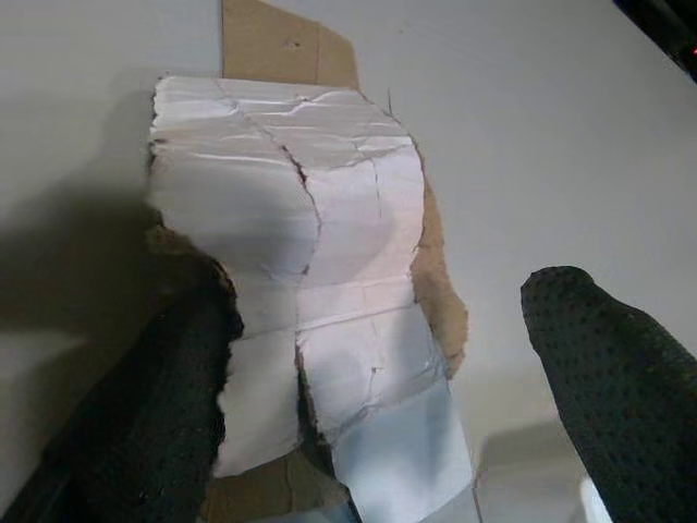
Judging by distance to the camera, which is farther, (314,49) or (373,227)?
(314,49)

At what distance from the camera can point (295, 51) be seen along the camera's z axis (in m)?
0.153

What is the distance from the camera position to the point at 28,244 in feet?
0.292

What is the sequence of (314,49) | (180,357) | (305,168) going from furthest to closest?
(314,49), (305,168), (180,357)

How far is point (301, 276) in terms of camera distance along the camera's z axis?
9.6cm

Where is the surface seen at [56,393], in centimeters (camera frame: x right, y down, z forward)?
(-5.6, 2.4, 8.4)

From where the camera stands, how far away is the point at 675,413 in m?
0.058

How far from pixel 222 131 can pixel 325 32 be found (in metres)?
0.090

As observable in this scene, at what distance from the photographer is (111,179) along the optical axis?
103 mm

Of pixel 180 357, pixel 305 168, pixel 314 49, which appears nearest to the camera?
pixel 180 357

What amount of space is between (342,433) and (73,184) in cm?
8.1

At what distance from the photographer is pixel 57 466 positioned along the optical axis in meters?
0.054

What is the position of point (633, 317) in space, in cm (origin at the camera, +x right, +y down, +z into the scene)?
(4.6, 0.9, 7.2)

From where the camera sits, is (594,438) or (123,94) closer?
(594,438)

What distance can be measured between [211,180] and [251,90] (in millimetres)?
47

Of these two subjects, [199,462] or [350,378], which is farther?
[350,378]

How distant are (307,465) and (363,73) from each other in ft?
0.458

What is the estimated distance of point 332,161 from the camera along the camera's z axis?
0.102 metres

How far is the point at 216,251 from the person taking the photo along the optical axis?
8.4cm

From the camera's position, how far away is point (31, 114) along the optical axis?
0.097 metres

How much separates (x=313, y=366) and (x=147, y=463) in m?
0.041

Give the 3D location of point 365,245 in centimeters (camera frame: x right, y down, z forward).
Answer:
(0.3, -0.4, 10.7)

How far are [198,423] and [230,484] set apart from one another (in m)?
0.028
